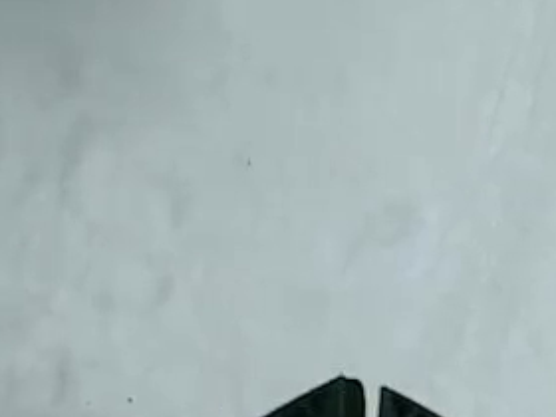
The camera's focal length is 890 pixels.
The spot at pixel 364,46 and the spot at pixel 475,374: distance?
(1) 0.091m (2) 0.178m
1
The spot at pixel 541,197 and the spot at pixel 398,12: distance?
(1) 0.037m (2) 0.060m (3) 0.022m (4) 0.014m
2
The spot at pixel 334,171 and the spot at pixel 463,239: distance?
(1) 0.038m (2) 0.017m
1
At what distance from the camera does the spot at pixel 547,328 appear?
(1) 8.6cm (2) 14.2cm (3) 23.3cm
3
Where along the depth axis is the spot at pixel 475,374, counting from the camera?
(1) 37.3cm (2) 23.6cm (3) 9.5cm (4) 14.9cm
2
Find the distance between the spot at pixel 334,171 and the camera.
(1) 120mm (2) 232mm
2
